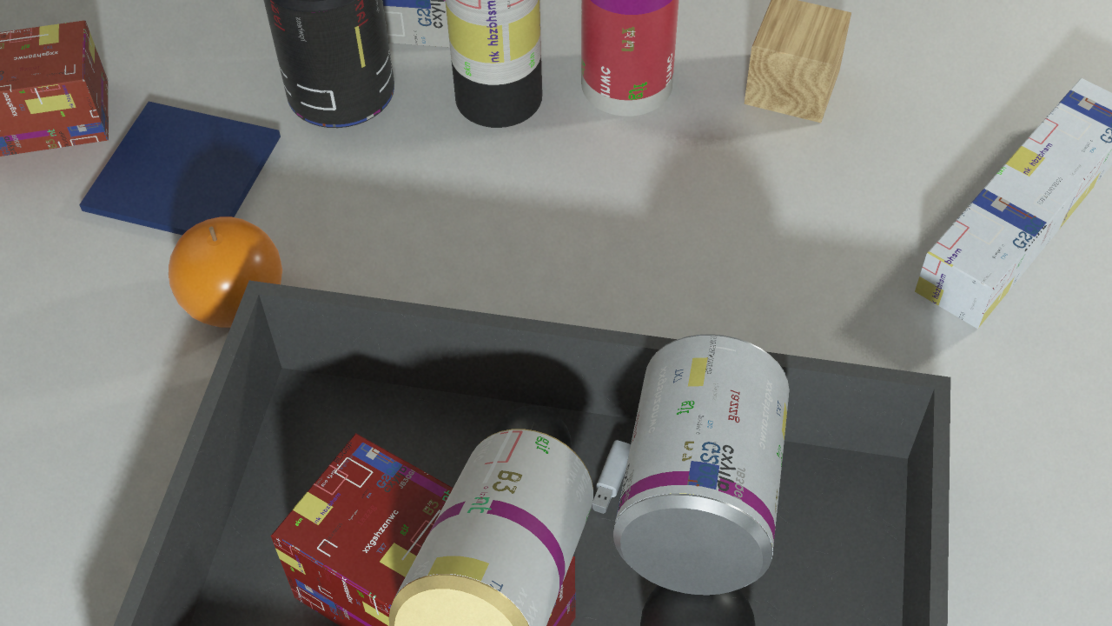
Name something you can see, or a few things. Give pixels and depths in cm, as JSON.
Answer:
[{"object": "plug", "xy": [611, 476], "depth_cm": 75.3}]

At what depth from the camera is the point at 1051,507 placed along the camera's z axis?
0.754 metres

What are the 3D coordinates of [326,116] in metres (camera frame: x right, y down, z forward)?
(-0.153, -0.131, 0.917)

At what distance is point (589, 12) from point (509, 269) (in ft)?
0.570

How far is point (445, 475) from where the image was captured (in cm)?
76.8

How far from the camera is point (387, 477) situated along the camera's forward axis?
685 mm

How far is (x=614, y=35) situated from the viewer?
2.880 feet

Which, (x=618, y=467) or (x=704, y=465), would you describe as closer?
(x=704, y=465)

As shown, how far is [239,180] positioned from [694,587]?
42.3 cm

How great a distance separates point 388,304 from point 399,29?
0.293m

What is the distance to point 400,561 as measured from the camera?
2.158ft

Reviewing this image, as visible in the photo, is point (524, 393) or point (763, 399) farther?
point (524, 393)

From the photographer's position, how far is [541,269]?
857 mm

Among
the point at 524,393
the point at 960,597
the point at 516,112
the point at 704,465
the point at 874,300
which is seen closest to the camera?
the point at 704,465

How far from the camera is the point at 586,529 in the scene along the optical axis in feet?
2.449

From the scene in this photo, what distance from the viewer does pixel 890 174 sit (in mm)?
900

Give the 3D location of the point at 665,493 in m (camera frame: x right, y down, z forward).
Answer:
(0.049, 0.081, 0.618)

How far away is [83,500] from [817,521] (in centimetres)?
40.4
